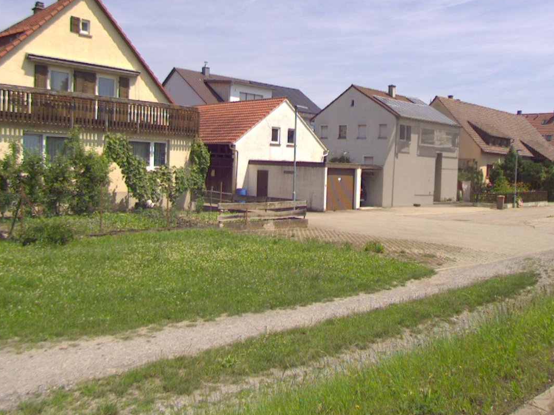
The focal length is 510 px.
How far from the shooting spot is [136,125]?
21097mm

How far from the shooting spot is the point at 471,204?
37.3 metres

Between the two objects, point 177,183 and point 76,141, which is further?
point 177,183

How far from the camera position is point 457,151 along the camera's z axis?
55263 millimetres

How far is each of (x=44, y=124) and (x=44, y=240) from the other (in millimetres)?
8641

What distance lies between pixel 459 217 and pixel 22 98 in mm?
20955

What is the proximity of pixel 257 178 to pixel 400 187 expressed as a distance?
16969 millimetres

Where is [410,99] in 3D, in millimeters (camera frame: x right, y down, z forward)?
(12872, -10086, 49525)

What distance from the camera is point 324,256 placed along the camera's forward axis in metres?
10.7

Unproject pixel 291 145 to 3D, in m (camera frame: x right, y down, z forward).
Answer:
(0.94, -3.90, 33.49)

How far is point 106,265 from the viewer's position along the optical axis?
9087 millimetres

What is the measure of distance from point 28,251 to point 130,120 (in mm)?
11255

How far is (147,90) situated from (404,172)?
24.4 m

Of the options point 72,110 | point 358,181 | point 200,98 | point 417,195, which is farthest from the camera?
point 200,98

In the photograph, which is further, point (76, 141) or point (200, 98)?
point (200, 98)

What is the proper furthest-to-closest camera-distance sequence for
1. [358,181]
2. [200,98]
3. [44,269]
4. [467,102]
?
[467,102] → [200,98] → [358,181] → [44,269]

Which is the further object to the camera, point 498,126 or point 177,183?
point 498,126

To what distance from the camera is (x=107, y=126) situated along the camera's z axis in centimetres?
2018

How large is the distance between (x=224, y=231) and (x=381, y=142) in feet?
98.8

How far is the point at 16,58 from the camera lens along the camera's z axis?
19634 mm

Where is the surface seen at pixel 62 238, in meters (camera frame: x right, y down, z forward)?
(-4.84, 0.67, 11.54)

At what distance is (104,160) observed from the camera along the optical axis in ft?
63.2

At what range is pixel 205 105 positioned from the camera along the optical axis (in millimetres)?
38192
